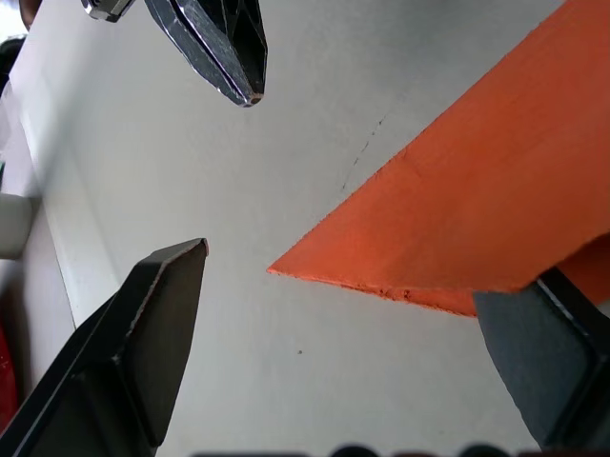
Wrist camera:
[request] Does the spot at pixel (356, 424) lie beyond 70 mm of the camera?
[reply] Yep.
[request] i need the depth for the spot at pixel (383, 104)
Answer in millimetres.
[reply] 150 mm.
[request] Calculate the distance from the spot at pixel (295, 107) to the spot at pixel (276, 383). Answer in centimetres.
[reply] 12.5 cm.
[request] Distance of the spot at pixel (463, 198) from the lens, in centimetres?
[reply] 10.6 cm.
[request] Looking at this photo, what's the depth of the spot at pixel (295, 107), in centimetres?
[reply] 18.1 cm.
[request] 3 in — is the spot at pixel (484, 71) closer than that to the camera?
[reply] Nope.
